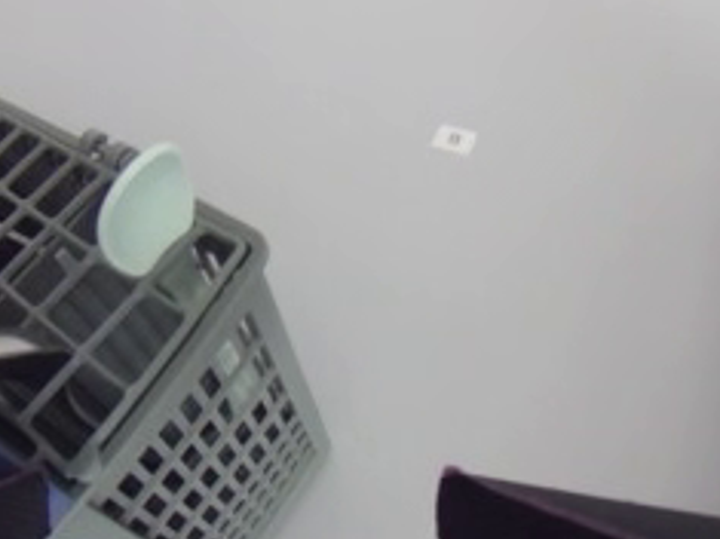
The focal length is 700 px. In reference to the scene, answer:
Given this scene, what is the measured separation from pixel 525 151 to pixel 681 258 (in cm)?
8.5

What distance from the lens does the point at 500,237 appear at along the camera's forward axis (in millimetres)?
283

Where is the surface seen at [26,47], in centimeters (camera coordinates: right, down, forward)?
(-22.9, -16.1, 43.3)

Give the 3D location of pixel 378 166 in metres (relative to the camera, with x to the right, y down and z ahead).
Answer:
(0.009, -0.046, 0.313)

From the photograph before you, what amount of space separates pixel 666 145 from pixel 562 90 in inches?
2.32

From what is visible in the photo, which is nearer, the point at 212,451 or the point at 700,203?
the point at 212,451

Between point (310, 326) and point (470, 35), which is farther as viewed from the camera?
point (470, 35)

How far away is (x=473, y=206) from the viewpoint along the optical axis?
293 millimetres

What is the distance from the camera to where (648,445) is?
22.4 cm

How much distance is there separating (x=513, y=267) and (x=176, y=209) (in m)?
0.16

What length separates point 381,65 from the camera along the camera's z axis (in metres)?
0.35

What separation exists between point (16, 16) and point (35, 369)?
43.6 cm

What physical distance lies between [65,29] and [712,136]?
40.8 cm

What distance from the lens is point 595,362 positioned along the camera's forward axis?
0.805 ft

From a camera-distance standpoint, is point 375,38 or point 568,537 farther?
point 375,38

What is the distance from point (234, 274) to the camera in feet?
0.52

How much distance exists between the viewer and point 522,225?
0.933 feet

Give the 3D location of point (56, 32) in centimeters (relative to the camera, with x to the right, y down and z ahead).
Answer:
(-20.7, -17.1, 43.6)

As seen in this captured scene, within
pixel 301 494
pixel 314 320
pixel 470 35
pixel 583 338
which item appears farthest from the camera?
pixel 470 35

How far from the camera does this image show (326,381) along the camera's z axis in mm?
256

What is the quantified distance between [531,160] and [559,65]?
0.07 m

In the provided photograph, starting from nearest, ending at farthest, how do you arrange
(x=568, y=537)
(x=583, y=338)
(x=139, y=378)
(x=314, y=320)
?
(x=568, y=537), (x=139, y=378), (x=583, y=338), (x=314, y=320)

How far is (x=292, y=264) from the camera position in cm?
28.9
